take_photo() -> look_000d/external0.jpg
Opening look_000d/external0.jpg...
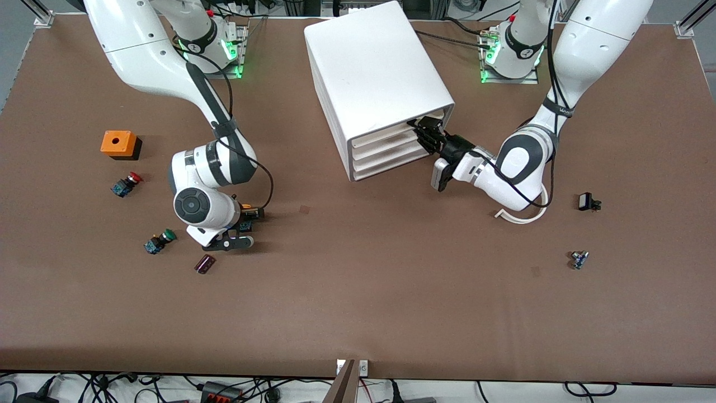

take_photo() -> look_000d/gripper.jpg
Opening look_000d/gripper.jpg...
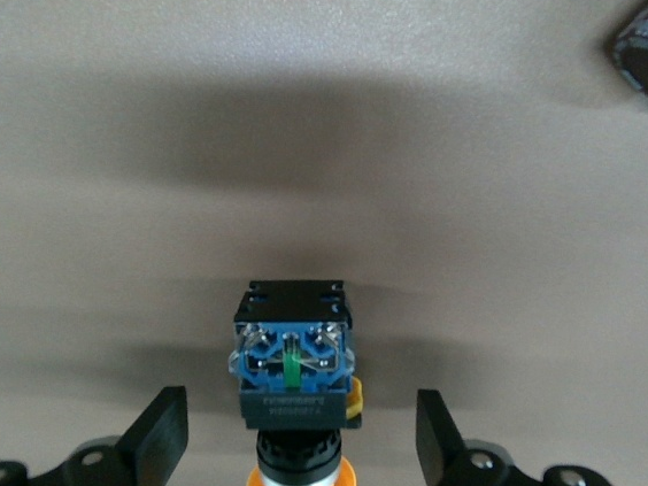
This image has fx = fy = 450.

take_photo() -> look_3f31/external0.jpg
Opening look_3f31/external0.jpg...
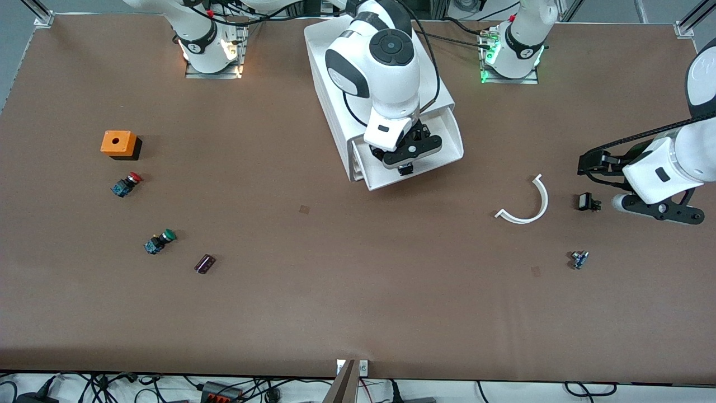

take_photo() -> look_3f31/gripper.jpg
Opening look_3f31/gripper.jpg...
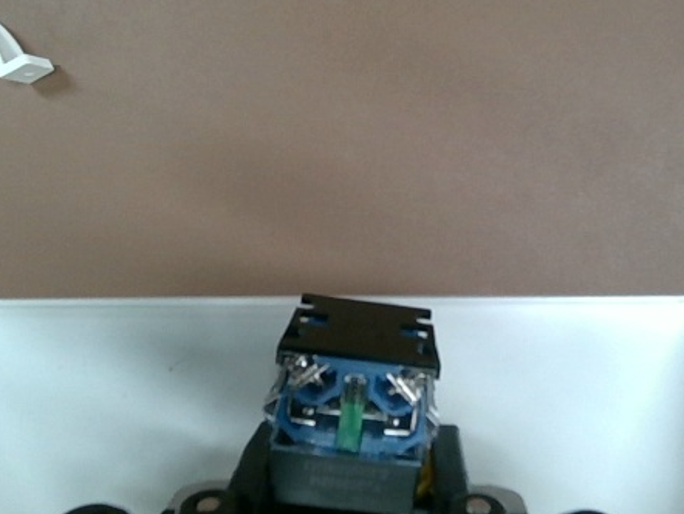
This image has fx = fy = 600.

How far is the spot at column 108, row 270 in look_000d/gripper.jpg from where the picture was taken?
151 mm

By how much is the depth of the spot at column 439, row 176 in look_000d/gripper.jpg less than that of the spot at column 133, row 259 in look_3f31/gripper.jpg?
287 mm

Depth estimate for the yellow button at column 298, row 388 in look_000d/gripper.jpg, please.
133 mm

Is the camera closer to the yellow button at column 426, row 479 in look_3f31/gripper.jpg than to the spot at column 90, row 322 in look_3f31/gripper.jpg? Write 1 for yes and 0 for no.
1

